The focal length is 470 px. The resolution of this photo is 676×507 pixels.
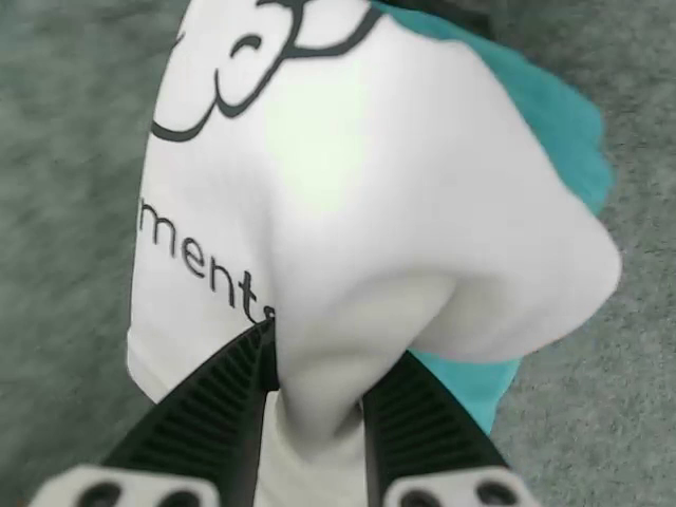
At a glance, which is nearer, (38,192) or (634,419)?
(38,192)

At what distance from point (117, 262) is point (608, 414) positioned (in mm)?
306

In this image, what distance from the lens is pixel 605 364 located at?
29.9cm

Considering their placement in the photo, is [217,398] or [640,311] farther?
[640,311]

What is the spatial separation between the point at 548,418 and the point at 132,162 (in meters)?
0.280

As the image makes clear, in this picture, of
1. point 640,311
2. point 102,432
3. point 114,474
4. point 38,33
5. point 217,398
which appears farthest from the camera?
point 640,311

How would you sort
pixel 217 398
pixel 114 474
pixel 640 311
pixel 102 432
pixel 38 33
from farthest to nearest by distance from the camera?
pixel 640 311, pixel 102 432, pixel 38 33, pixel 217 398, pixel 114 474

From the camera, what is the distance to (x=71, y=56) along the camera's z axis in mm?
208

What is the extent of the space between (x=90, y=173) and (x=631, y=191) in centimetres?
28.7

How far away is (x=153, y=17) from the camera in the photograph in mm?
211

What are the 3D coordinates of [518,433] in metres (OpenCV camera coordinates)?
(0.106, 0.112, 0.299)

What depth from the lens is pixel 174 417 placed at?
0.090m

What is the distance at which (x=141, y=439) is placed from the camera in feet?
0.276

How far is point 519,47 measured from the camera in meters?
0.247

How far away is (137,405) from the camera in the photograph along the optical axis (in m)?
0.246

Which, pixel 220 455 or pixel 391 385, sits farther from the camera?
pixel 391 385

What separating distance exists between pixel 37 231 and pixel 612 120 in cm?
29.9

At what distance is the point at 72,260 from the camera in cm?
22.5

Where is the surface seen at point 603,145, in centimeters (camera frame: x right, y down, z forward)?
(14.2, -6.1, 26.6)

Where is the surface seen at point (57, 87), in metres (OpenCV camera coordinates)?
(-0.128, -0.073, 0.209)

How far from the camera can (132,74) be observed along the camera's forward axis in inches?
8.42

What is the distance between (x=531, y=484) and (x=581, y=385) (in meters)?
0.073

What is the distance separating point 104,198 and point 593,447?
0.325m
